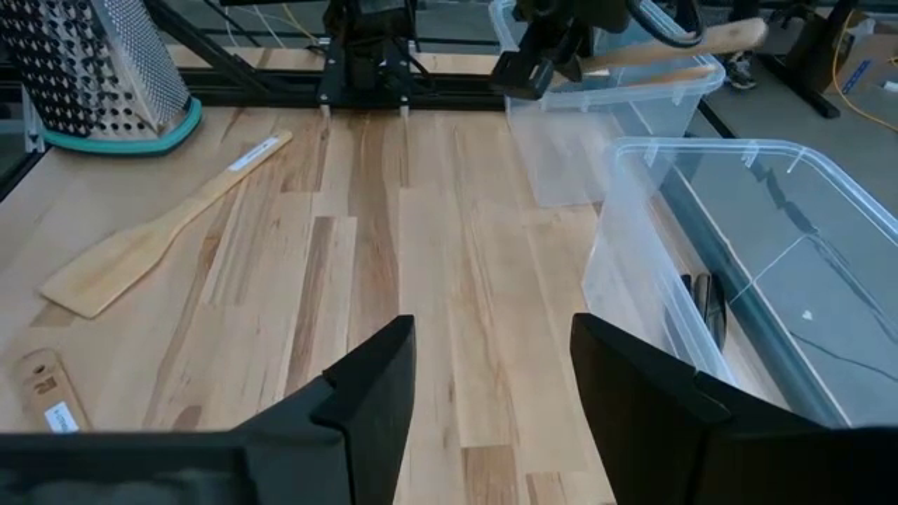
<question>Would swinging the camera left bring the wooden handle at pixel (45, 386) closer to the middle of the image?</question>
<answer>yes</answer>
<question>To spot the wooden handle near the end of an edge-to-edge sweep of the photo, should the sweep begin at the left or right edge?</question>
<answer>right</answer>
